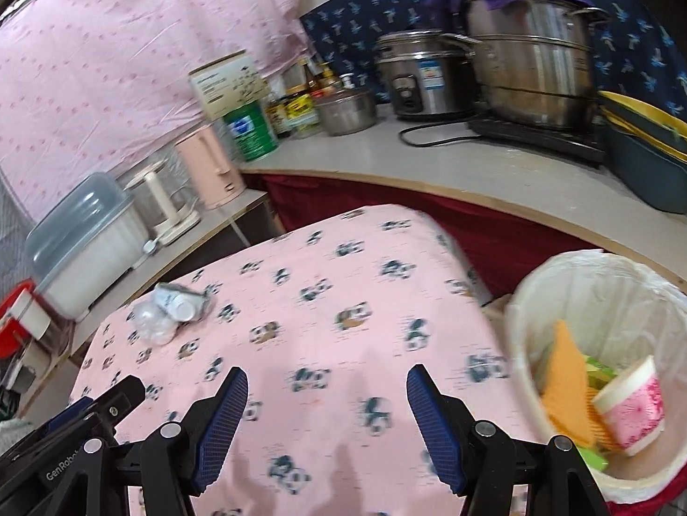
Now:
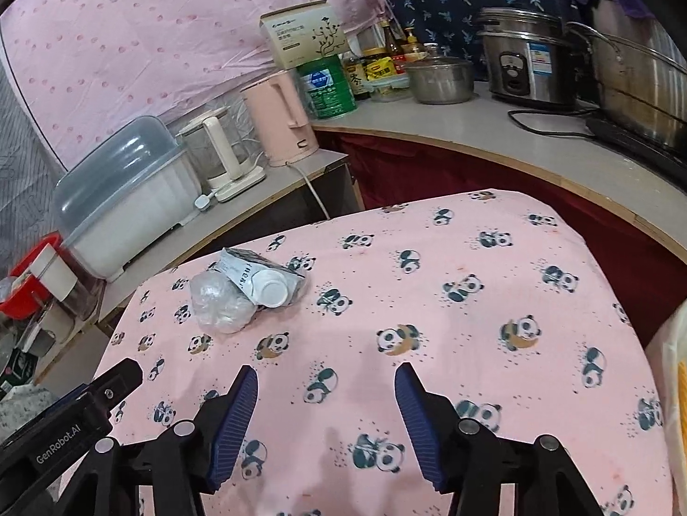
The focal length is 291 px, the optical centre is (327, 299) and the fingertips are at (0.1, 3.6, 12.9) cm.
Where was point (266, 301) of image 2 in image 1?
[181, 317]
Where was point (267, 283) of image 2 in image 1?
[180, 303]
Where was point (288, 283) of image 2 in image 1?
[196, 302]
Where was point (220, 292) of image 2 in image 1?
[152, 314]
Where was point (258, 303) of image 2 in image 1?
[177, 319]
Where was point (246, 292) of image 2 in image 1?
[169, 312]
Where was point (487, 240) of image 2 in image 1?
[342, 251]
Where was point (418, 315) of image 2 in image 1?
[279, 315]
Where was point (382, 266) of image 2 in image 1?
[263, 283]
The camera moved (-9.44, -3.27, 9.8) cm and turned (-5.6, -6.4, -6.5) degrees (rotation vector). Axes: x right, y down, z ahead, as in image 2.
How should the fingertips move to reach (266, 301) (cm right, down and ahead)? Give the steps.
Match in image 1: (181, 317)
Lens distortion: too large to triangulate
Estimated depth: about 26.6 cm
Right of the camera = (x - centre x) * depth / focal length = (266 - 327) * 26.6 / 291 = -5.6 cm
Down from the camera = (y - centre y) * depth / focal length = (301 - 299) * 26.6 / 291 = 0.2 cm
From the fingertips = (right, down, depth) - fingertips = (-5.6, 0.2, 26.6) - (0.1, 3.6, 12.9) = (-5.7, -3.4, 13.7) cm
Between the fingers? no
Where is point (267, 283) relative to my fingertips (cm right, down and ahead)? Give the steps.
Match in image 1: (180, 303)
Lens distortion: too large to triangulate
Estimated depth: about 25.9 cm
Right of the camera = (x - centre x) * depth / focal length = (267 - 327) * 25.9 / 291 = -5.3 cm
Down from the camera = (y - centre y) * depth / focal length = (283 - 299) * 25.9 / 291 = -1.4 cm
From the fingertips = (right, down, depth) - fingertips = (-5.3, -1.4, 25.9) - (0.1, 3.6, 12.9) = (-5.4, -5.0, 13.0) cm
Between the fingers? no
